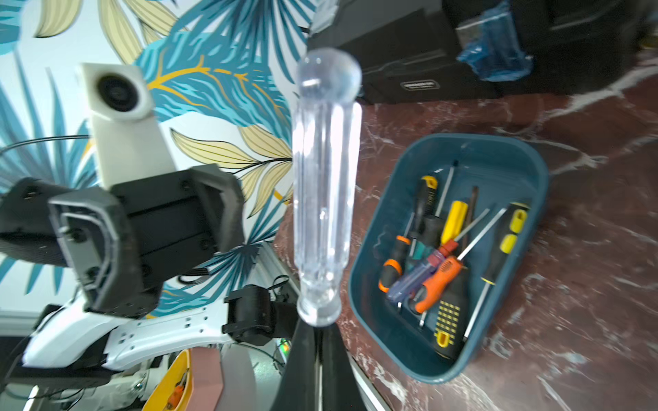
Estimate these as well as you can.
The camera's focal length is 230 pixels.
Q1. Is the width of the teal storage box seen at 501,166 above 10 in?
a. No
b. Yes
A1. a

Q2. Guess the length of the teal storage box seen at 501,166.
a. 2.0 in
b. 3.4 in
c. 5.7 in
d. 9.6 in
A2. d

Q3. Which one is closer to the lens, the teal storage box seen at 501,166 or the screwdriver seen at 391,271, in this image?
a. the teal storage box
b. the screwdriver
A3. a

